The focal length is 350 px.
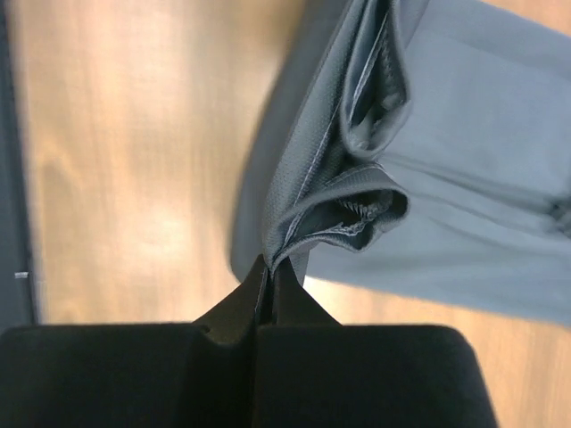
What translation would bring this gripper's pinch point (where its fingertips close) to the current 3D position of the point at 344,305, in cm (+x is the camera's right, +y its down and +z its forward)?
(5.0, 4.9, 12.1)

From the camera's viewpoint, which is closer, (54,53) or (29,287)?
(54,53)

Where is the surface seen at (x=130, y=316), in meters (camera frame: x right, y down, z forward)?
(-0.115, 0.073, 0.254)

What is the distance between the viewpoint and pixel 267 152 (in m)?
0.238

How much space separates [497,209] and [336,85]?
19.8cm

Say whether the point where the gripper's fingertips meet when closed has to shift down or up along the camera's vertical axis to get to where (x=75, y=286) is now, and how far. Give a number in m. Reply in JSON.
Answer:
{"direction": "down", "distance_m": 0.031}

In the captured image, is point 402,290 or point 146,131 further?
point 402,290

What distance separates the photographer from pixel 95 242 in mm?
243

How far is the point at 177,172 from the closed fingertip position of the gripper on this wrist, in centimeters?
12.5

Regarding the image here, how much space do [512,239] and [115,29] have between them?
318mm

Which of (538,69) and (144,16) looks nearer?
(144,16)

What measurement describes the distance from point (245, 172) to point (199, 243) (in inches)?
2.40

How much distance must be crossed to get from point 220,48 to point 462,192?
19.9 centimetres

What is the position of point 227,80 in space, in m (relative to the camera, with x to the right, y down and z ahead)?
(-0.040, -0.090, 0.233)

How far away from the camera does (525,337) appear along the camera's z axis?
11.56 inches

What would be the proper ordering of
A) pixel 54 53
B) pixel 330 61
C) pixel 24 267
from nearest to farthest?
pixel 330 61, pixel 54 53, pixel 24 267

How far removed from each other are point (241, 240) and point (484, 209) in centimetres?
18.2

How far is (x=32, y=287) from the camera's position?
0.243m

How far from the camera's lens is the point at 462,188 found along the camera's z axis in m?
0.258

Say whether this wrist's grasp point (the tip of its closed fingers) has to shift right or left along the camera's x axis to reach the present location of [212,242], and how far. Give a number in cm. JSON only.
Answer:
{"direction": "left", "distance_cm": 4.8}

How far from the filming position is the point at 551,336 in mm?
296

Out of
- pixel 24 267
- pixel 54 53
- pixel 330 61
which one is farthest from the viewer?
pixel 24 267

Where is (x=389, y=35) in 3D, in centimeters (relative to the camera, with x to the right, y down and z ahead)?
(3.7, -6.7, 12.8)

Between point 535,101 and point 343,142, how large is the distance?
0.676 ft

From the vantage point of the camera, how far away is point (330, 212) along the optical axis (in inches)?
5.65

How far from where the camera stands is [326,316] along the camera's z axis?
85 mm

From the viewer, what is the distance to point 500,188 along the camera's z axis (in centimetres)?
25.9
